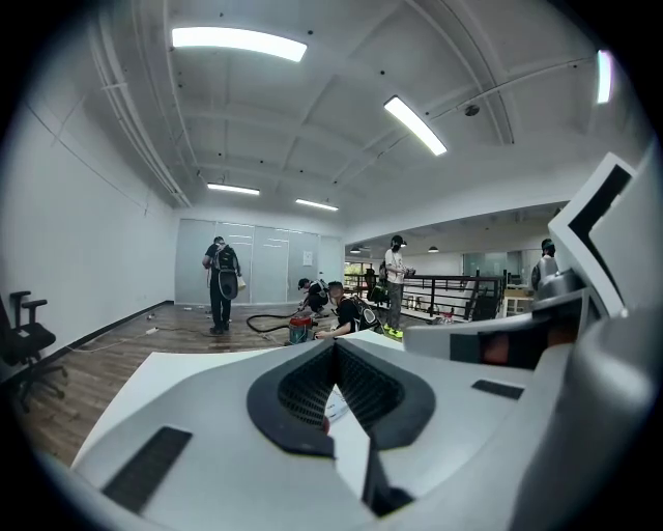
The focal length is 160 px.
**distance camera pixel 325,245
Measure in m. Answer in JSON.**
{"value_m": 5.38}

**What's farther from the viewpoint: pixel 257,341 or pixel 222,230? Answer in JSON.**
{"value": "pixel 222,230"}

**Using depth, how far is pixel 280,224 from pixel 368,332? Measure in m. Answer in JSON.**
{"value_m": 4.57}

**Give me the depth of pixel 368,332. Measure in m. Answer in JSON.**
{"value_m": 0.72}

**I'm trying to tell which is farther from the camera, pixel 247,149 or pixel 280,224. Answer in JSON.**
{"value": "pixel 280,224"}

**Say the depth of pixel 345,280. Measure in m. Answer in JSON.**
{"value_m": 5.84}

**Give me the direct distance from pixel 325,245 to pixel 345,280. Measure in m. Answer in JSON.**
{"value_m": 1.54}

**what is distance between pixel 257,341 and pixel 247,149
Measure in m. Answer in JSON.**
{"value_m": 3.89}

